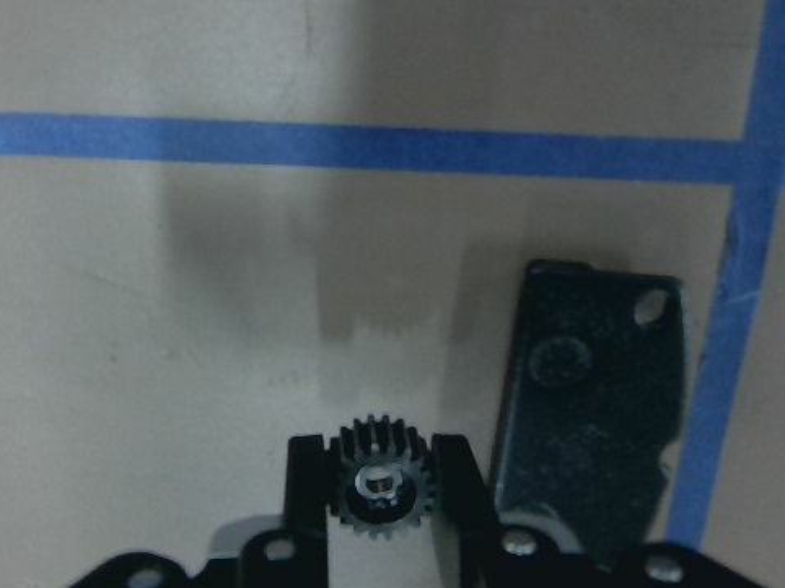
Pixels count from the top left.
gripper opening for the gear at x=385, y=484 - 17 millimetres
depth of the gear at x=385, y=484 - 139 millimetres
